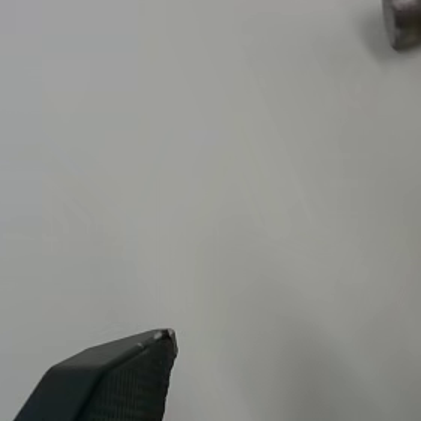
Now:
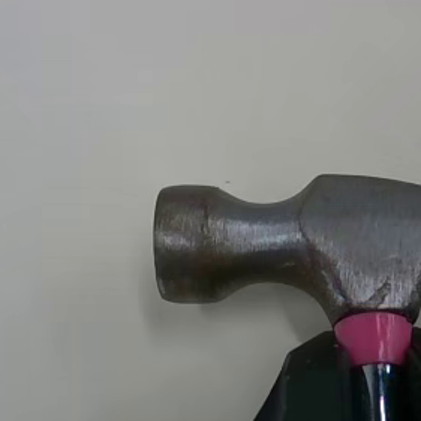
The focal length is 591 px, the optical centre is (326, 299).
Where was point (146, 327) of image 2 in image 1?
[376, 48]
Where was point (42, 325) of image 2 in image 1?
[307, 59]
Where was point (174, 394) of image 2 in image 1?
[406, 80]
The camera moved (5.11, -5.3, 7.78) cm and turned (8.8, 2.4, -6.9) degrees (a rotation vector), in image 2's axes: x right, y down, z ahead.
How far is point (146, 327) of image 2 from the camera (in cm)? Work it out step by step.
Same point in image 1: (376, 48)
Lens distortion: small
With the camera's turn undone = (376, 48) rotated by (-8.8, -2.4, 6.9) degrees = (372, 156)
Disparity in x = 372 − 146 = 226 px
Pixels from centre = 372 − 326 = 46 px
Depth = (focal length × move right − pixels from centre × move ahead) / disparity = (591 × 5.11 − 46 × 7.78) / 226 = (3020.01 − 357.88) / 226 = 2662.13 / 226 = 11.8 cm
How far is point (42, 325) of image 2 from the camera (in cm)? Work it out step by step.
Same point in image 1: (307, 59)
Lens distortion: small
With the camera's turn undone = (307, 59) rotated by (-8.8, -2.4, 6.9) degrees = (306, 157)
Disparity in x = 306 − 42 = 264 px
Pixels from centre = 306 − 326 = -20 px
Depth = (focal length × move right − pixels from centre × move ahead) / disparity = (591 × 5.11 − (-20) × 7.78) / 264 = (3020.01 − (-155.6)) / 264 = 3175.61 / 264 = 12.0 cm
